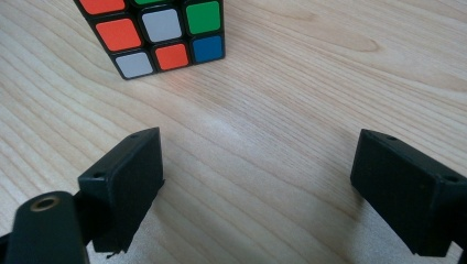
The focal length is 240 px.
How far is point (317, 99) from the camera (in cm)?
11.9
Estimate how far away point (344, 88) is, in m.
0.122
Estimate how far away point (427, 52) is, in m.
0.134
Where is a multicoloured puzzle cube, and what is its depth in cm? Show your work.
Location: (160, 35)
Opposite edges: (99, 39), (224, 39)
Apparent size = 224 - 99 = 125 px
True size ~ 5.5 cm
Distance = focal length * true size / apparent size = 240 * 5.5 / 125 = 10.6 cm
